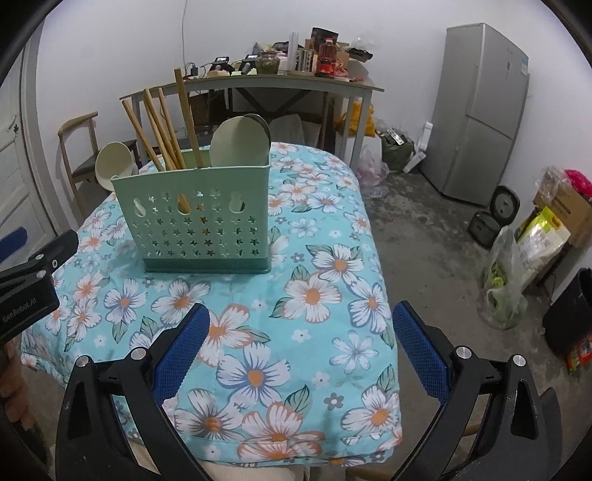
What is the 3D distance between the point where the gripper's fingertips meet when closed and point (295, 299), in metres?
0.129

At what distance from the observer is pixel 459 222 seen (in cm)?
138.0

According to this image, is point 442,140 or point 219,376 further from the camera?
point 442,140

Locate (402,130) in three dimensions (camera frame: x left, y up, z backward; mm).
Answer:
(-950, 1082, -1843)

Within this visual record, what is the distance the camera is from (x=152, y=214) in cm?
21.3

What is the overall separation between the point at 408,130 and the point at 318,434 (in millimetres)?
2351

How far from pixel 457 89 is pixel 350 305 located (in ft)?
6.648

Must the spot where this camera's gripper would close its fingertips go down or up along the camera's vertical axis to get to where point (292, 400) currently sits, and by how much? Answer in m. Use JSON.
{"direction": "down", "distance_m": 0.108}

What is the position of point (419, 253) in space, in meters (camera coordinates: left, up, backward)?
(-0.619, -0.054, -1.100)

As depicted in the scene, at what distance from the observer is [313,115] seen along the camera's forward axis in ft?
5.064

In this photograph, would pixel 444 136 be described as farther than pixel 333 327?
Yes

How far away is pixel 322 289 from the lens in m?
0.265

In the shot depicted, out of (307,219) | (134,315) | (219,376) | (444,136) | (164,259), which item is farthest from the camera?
(444,136)

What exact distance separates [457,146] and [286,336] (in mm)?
1868

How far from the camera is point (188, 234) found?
0.239 metres

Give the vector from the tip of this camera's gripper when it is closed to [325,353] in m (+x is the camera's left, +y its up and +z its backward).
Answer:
(-0.021, -0.074, -0.079)

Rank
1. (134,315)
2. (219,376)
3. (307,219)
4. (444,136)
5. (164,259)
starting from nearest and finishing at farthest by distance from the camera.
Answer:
(219,376) → (134,315) → (164,259) → (307,219) → (444,136)

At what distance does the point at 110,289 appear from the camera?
0.729ft

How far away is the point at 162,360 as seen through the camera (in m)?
0.061

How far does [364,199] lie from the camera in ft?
4.724

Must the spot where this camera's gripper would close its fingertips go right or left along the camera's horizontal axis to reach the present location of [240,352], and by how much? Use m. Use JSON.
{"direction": "left", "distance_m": 0.062}

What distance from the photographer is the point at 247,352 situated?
20.1 cm

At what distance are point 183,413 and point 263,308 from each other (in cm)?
14.8

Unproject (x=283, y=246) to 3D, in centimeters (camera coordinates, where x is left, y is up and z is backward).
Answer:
(2.6, -0.4, -32.0)

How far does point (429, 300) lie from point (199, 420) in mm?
982

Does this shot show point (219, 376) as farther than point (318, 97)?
No

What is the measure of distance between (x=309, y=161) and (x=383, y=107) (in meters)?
1.751
